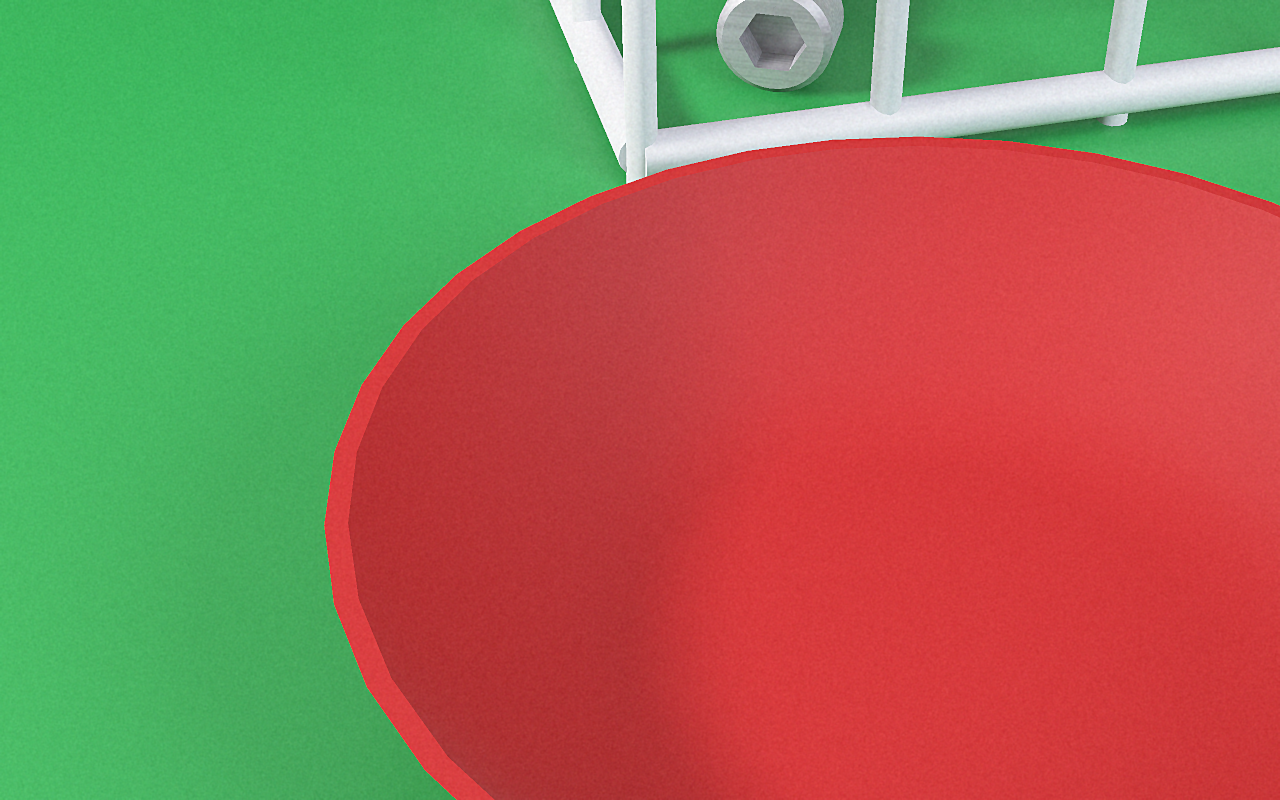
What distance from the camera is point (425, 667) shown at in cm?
22.3

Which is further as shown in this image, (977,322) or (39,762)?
(977,322)

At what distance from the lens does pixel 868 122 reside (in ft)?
1.18

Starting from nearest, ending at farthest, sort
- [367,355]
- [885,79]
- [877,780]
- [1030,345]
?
[877,780], [1030,345], [367,355], [885,79]

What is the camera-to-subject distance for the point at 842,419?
29.4 cm

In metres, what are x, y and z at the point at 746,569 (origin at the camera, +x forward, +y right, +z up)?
(0.269, 0.016, -0.025)

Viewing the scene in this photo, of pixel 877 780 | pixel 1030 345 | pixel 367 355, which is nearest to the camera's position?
pixel 877 780

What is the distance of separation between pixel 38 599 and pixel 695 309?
0.362 feet

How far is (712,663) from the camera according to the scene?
25.4cm

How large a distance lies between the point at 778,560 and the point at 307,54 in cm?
19.4

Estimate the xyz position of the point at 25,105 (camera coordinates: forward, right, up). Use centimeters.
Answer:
(39.0, -13.1, 6.3)

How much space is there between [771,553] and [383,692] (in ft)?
0.26

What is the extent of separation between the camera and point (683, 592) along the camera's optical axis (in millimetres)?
265

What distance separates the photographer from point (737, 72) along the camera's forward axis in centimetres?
38.6

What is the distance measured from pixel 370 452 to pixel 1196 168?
19.5cm

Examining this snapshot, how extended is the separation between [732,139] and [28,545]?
0.502 feet

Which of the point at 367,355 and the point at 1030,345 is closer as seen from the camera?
the point at 1030,345

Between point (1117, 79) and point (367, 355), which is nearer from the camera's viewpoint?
point (367, 355)

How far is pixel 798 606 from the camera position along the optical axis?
0.26m

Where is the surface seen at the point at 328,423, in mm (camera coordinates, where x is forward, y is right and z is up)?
(304, -52, -4)

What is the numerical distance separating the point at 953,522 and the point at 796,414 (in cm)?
3.2

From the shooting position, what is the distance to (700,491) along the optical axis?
0.926 ft

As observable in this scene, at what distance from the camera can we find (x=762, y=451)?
0.29 meters
